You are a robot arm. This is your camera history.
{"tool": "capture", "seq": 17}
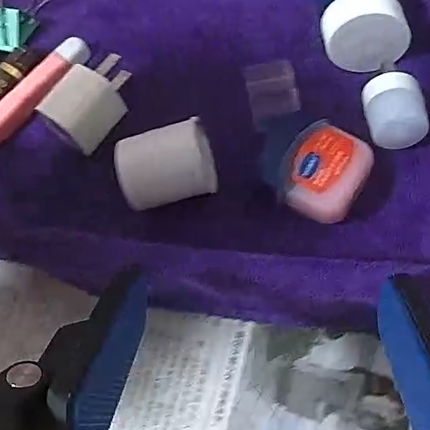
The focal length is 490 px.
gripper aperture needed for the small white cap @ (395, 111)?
23 mm
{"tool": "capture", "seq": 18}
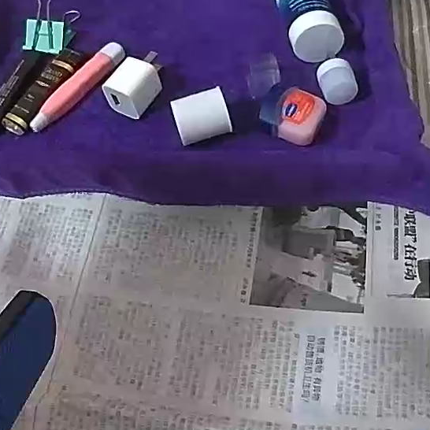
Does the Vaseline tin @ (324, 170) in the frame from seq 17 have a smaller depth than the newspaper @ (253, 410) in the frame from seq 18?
yes
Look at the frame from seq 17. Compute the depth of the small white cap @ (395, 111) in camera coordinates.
170 mm
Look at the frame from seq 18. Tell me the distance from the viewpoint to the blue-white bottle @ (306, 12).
315 mm
